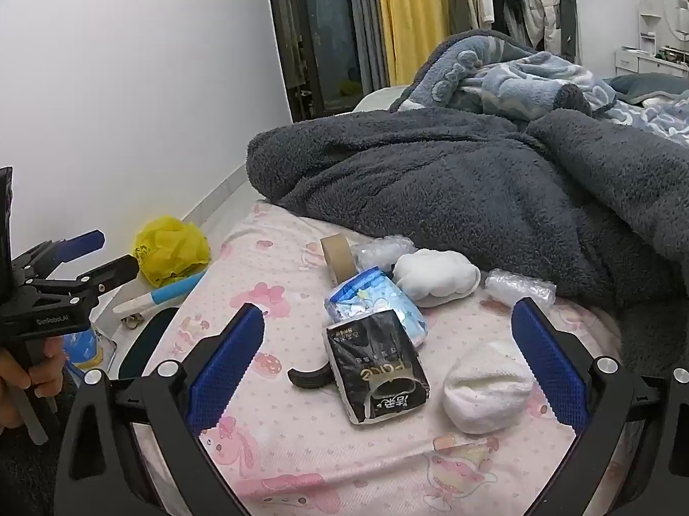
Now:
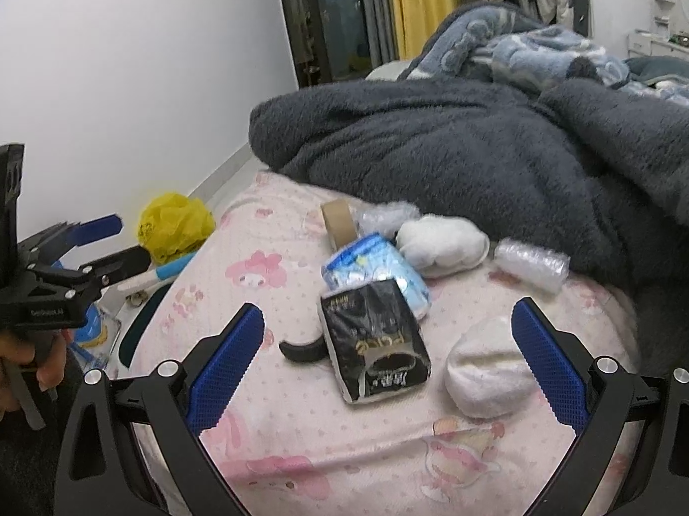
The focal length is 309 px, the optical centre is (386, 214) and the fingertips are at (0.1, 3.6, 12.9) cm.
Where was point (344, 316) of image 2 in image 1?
[349, 346]
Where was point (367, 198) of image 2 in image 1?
[364, 232]
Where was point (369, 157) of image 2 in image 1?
[365, 191]
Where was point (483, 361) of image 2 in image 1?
[476, 383]
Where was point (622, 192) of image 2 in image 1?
[605, 221]
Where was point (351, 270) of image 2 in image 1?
[353, 303]
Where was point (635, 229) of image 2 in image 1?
[617, 256]
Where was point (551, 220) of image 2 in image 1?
[538, 250]
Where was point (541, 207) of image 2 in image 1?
[529, 238]
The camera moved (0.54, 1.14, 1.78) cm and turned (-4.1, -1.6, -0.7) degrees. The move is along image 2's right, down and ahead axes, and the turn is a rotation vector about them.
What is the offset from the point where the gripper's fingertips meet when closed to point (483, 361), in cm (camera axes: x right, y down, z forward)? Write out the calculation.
In image 1: (476, 383)
Lens distortion: too large to triangulate
Depth by eye ≈ 14.1 cm
Right of the camera ≈ 5.0 cm
Down from the camera ≈ 7.6 cm
Offset = (right, down, depth) − fingertips = (5.0, 7.6, 14.1) − (0.1, 3.6, 12.9) = (4.9, 4.0, 1.2) cm
If I closed now, would that point be between the fingertips? no
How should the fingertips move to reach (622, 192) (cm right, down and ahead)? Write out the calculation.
In image 1: (605, 221)
Lens distortion: too large to triangulate
Depth by eye ≈ 20.2 cm
Right of the camera ≈ 19.6 cm
Down from the camera ≈ -1.9 cm
Offset = (right, down, depth) − fingertips = (19.6, -1.9, 20.2) − (0.1, 3.6, 12.9) = (19.5, -5.5, 7.3) cm
If I closed now, would that point be between the fingertips? no
